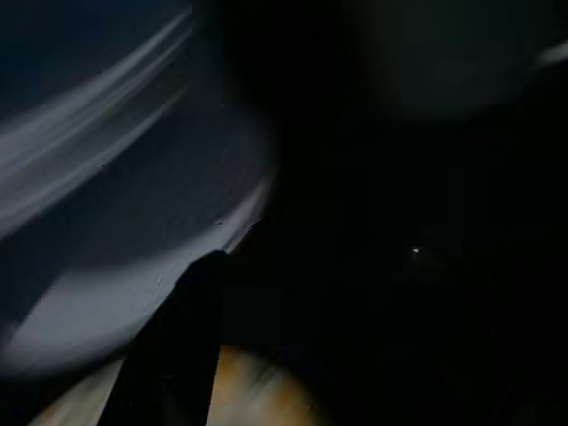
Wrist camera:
Input: Is point (142, 281) nearer to the camera than point (231, 415), or the other way round?
Output: point (231, 415)
Input: Can you tell if point (302, 421) is closer to the camera than point (33, 370)?
Output: yes
Input: Please tell me the depth of point (10, 327) as seen from the camera. Report lengths in cm. A rough figure will do.
Output: around 23 centimetres
Input: Depth estimate for point (219, 213), please. Report lengths in cm. A rough figure will do.
Output: around 26 centimetres
Input: How far are point (231, 415) and point (33, 370) from each other in cm? A rough figure will do.
Output: around 14 centimetres
